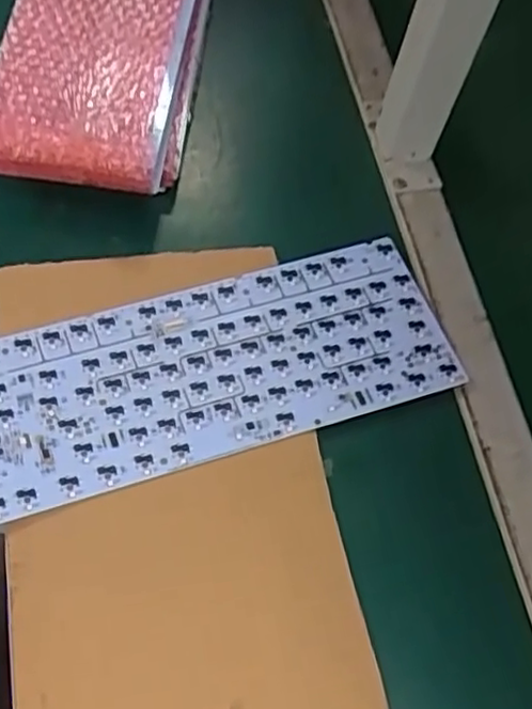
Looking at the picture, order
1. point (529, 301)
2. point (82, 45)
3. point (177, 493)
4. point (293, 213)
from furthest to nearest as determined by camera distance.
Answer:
point (529, 301), point (293, 213), point (82, 45), point (177, 493)

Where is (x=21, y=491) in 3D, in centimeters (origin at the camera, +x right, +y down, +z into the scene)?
(-14.7, 8.2, 40.9)

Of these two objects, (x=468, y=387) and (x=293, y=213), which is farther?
(x=293, y=213)

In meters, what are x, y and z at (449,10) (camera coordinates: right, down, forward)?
(0.114, -0.215, 0.508)

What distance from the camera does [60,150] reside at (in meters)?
0.496

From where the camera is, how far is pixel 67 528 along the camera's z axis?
1.331ft

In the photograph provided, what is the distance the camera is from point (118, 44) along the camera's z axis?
1.796ft

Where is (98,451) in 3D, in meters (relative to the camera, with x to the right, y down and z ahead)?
(-0.104, 0.060, 0.433)

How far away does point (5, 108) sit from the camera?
0.511m

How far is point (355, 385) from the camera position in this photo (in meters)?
0.483

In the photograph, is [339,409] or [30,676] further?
[339,409]

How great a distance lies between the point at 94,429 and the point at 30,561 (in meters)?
0.091

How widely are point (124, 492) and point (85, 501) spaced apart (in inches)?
0.94

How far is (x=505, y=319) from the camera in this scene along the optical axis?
0.751 metres

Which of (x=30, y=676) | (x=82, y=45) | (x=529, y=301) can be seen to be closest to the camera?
(x=30, y=676)

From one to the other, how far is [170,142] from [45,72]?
0.100 meters

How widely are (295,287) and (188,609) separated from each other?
0.786 ft

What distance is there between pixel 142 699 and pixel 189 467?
5.53 inches

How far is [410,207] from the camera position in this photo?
22.67 inches

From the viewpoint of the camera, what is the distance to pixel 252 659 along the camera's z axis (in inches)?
14.88

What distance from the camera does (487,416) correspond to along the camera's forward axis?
1.603 feet

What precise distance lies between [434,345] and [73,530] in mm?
273

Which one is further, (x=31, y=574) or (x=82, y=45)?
(x=82, y=45)
